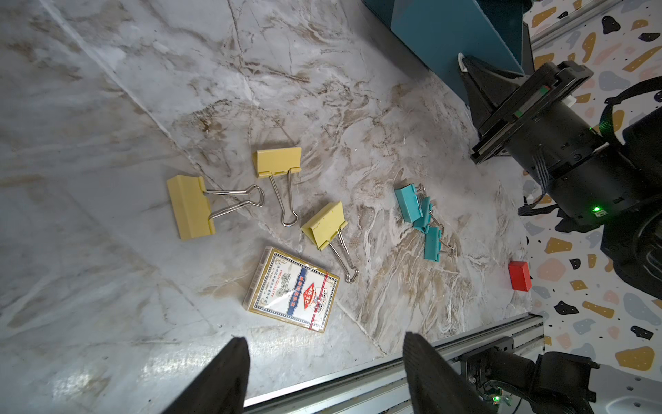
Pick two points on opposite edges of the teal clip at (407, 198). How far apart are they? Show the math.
Actual span ≈ 4.9 cm
Edge pixels: (404, 187), (415, 220)
Apparent span = √((415 − 404)² + (220 − 187)²) = 35 px
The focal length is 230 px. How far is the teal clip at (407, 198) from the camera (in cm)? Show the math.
Depth = focal length × actual span / apparent span = 230 × 4.9 / 35 = 32.2 cm
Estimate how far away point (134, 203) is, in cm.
18.7
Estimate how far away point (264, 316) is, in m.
0.22
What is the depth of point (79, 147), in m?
0.17
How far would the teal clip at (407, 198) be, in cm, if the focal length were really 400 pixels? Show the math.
Depth = focal length × actual span / apparent span = 400 × 4.9 / 35 = 56.0 cm
